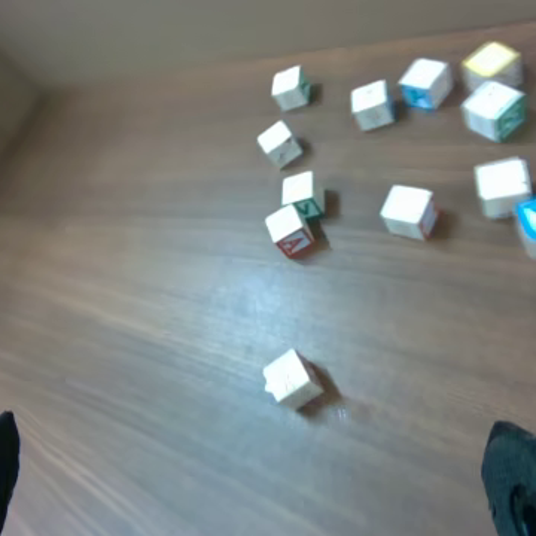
Operator: Leave the leftmost of the two items and take the other. Which one gets taken, the horse cube seen at (496, 104) or the pale cube seen at (372, 112)?
Robot: The horse cube.
Operator: If the arm must grab whichever item is horizontally nearer the right edge of the image, which does it take, the pale cube seen at (372, 112) or the horse cube seen at (496, 104)?
Robot: The horse cube.
